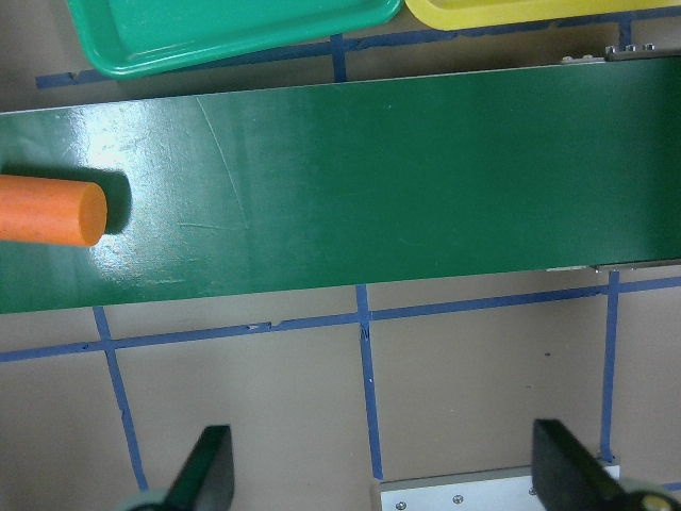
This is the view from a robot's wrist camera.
Where along the depth axis is the surface at (123, 309), counting from the camera? Report lengths in cm. Just the number. Answer: 46.2
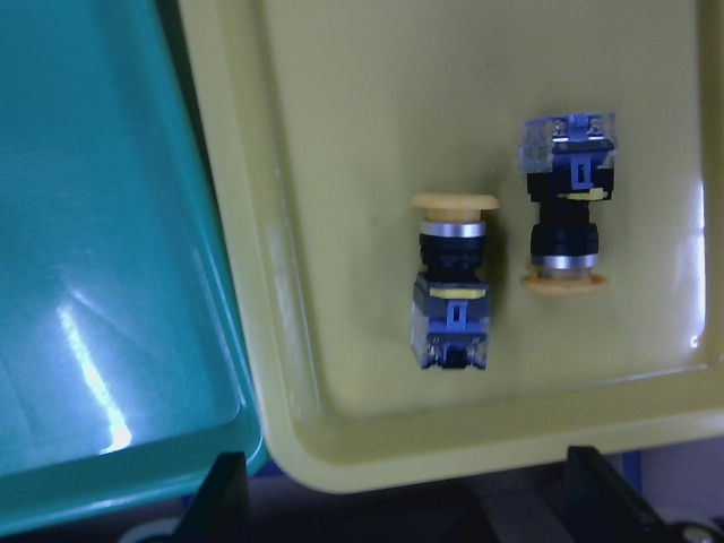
Where along the depth axis is the surface at (141, 464), counting from the camera? Report lengths in cm. Just the number. Answer: 25.5
